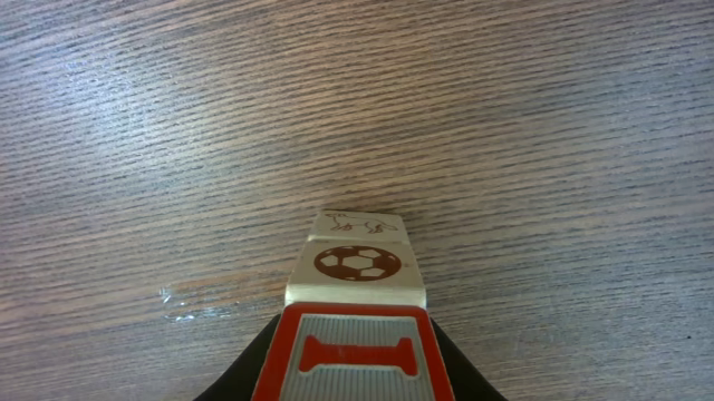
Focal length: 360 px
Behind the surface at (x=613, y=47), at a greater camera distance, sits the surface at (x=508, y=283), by 0.9 in.
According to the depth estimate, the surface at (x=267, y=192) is 5.3 in from the camera.
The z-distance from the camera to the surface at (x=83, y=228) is 5.6 in.
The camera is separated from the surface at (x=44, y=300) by 5.9 in.
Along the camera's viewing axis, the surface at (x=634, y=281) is 5.5 in out.
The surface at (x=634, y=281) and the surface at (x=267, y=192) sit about 5.8 in from each other.
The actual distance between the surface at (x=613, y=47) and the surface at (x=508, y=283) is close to 3.6 in.
